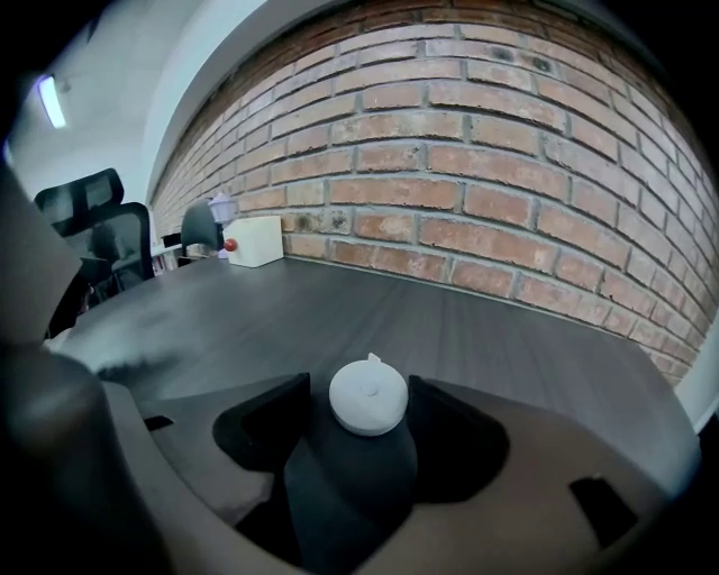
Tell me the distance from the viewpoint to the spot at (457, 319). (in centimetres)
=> 19.7
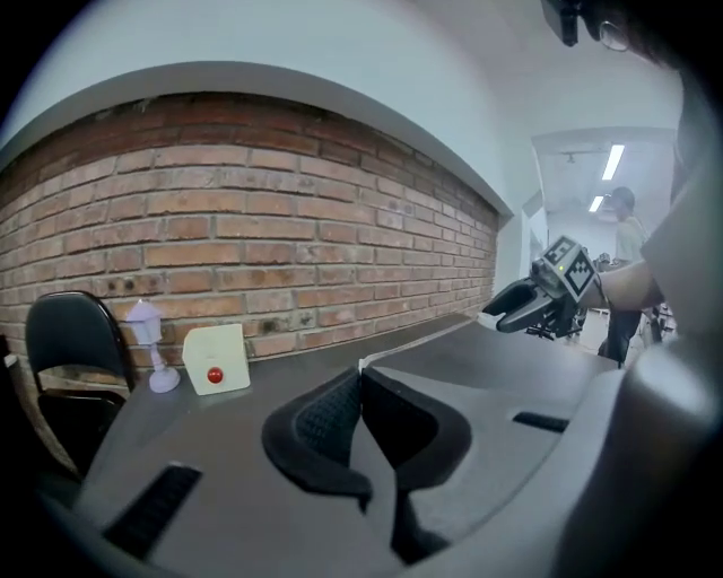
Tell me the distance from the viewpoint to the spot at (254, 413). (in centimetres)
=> 22.6
